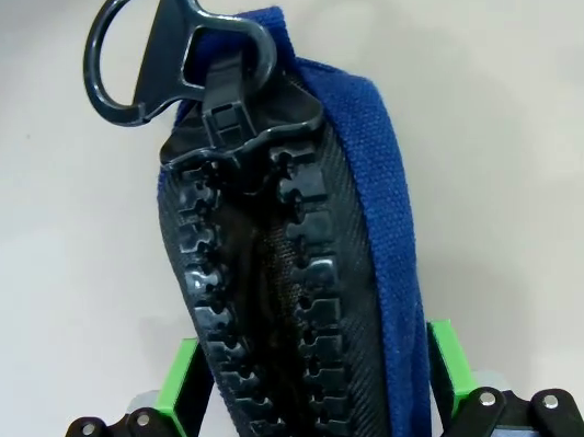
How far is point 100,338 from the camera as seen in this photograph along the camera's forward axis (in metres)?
0.19

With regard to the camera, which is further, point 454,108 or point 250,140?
point 454,108

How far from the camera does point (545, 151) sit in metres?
0.16

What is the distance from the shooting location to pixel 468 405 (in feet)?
0.29

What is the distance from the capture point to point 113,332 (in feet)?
0.63

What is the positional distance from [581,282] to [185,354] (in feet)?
0.64

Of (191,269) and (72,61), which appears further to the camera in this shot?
(72,61)

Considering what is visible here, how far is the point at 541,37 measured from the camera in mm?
145

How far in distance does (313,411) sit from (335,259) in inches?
1.57

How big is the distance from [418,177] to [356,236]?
9.9cm

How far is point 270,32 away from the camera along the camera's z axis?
8.5cm

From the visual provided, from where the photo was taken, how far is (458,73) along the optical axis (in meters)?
0.15

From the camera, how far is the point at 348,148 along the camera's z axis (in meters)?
0.08

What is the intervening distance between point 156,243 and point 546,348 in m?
0.21

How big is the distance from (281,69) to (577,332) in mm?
213

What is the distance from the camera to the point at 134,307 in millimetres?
187

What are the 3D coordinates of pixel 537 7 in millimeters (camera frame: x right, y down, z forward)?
(113, -100, 142)

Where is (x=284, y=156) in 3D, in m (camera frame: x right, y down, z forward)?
(-0.002, -0.012, 0.077)

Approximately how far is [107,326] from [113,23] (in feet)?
0.50

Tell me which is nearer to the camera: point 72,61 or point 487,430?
point 487,430

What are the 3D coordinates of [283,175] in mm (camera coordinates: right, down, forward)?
(-2, -8, 77)
